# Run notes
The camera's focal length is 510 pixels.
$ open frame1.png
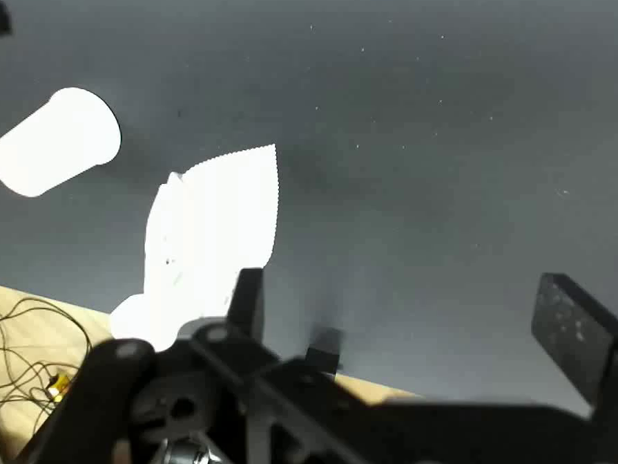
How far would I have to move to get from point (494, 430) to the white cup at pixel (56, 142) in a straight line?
About 20.2 inches
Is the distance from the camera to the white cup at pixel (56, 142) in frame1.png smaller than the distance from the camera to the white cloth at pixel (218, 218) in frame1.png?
No
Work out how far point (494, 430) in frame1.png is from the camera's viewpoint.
About 3.5 inches
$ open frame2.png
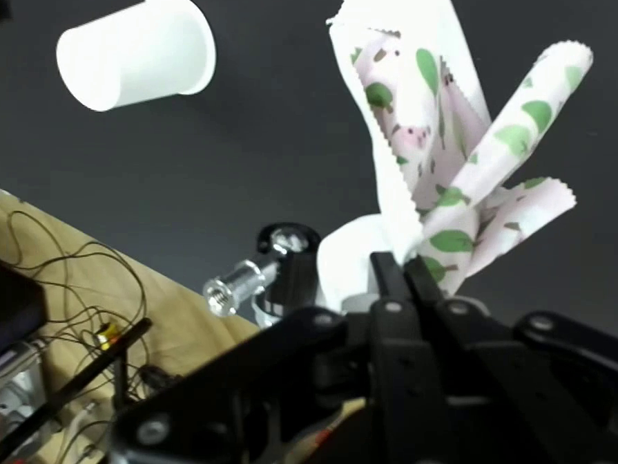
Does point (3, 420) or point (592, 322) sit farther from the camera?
Point (3, 420)
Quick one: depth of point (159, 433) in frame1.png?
About 4.5 inches
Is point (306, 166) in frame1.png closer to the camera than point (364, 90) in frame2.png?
No
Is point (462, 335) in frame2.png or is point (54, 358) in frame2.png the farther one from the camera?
Point (54, 358) in frame2.png
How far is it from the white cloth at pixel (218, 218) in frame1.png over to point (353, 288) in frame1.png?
About 12.7 inches
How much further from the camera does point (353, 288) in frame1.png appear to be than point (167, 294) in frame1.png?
About 11.8 inches
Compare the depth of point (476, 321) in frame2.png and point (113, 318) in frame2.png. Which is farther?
Point (113, 318) in frame2.png
